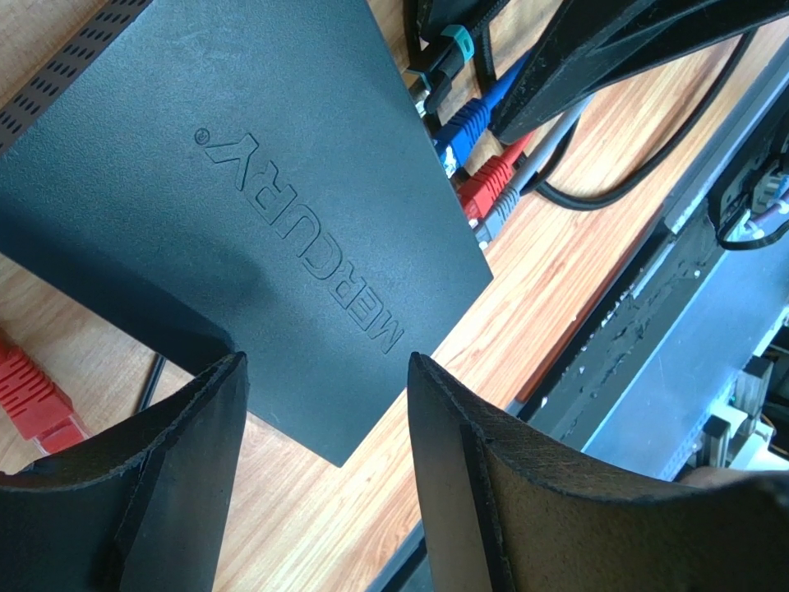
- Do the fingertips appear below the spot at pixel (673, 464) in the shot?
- no
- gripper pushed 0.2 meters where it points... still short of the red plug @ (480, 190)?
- no
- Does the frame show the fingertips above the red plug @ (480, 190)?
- no
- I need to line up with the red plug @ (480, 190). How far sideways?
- 0.059 meters right
